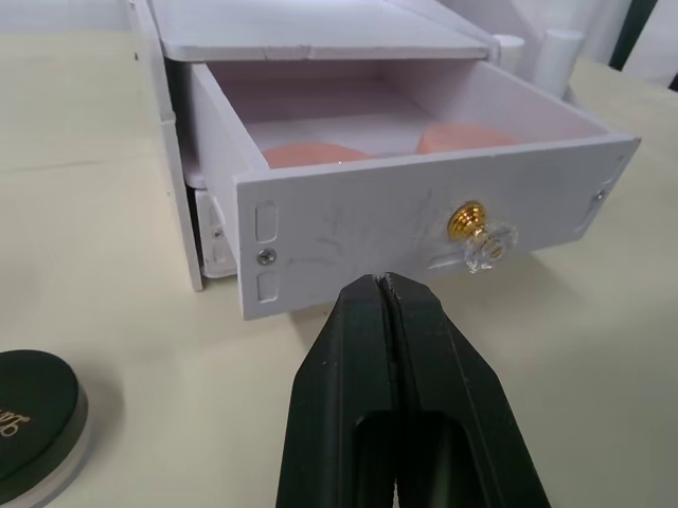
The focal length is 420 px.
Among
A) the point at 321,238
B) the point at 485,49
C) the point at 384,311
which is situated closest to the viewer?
the point at 384,311

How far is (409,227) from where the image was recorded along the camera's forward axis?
12.5 centimetres

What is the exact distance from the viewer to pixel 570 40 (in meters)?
0.258

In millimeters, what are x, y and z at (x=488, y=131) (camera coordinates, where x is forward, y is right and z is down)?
(193, 69, -56)

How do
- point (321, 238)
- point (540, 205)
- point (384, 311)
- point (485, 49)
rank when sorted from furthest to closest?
point (485, 49) → point (540, 205) → point (321, 238) → point (384, 311)

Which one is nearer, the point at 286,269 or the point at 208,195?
the point at 286,269

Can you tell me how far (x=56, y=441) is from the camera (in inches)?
5.34

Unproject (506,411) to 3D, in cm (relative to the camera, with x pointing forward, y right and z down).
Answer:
(6.0, 2.4, 2.3)

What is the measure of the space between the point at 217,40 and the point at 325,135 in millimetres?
67

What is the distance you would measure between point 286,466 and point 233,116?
0.343 feet

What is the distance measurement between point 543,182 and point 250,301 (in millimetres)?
107

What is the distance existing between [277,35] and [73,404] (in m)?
0.171

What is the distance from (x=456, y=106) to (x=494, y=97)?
0.026m

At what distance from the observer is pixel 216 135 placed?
0.140 metres

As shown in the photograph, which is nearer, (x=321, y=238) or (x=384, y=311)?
(x=384, y=311)

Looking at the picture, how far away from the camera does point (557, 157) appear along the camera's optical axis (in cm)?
13.8

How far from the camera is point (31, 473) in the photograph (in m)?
0.130

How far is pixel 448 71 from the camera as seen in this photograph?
0.231 m

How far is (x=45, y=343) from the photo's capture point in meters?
0.190

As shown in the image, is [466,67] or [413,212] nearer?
[413,212]

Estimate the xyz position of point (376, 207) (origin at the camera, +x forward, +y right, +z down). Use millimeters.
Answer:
(116, 10, -12)

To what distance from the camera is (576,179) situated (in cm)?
15.1

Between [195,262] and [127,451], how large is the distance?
0.297ft
